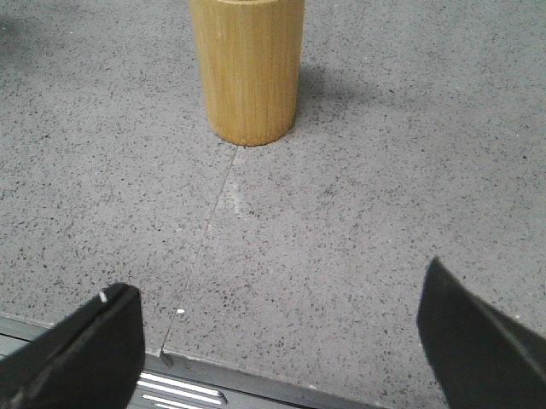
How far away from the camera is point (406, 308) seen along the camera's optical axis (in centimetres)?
28.0

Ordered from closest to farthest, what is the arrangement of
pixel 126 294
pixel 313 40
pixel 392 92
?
pixel 126 294, pixel 392 92, pixel 313 40

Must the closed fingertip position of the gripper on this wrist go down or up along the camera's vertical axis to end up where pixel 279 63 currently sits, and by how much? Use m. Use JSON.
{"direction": "up", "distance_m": 0.125}

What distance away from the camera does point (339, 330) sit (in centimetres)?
27.2

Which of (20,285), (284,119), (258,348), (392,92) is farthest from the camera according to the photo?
(392,92)

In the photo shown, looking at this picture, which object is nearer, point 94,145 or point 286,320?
point 286,320

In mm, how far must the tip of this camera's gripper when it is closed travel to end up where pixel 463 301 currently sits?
46

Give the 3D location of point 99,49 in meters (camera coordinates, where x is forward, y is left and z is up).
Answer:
(0.436, 0.176, 0.149)

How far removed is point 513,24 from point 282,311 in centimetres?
40.9

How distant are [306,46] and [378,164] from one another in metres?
0.166

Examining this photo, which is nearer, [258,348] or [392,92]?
[258,348]

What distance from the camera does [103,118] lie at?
0.380 metres

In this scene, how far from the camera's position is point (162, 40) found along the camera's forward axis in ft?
1.462

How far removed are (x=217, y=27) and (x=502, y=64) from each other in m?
0.306

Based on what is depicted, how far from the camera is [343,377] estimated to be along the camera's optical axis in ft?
0.838

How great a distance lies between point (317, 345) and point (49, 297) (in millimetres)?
181

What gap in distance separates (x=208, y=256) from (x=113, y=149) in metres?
0.135

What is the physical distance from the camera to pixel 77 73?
1.363 feet

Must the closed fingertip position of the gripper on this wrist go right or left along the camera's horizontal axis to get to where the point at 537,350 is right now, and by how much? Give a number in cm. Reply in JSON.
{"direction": "right", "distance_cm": 4.4}

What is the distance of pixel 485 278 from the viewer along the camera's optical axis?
292 mm

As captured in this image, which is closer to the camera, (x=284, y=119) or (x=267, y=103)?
(x=267, y=103)

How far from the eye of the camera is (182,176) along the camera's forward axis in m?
0.343

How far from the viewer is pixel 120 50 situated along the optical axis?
435 millimetres

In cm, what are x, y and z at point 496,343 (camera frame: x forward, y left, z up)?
(8.0, -4.2, -2.8)

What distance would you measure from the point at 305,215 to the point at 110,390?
9.27 inches

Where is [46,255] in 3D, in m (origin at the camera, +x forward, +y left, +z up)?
(0.304, 0.160, -0.043)

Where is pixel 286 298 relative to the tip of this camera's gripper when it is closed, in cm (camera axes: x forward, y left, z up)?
(16.8, -0.8, -3.8)
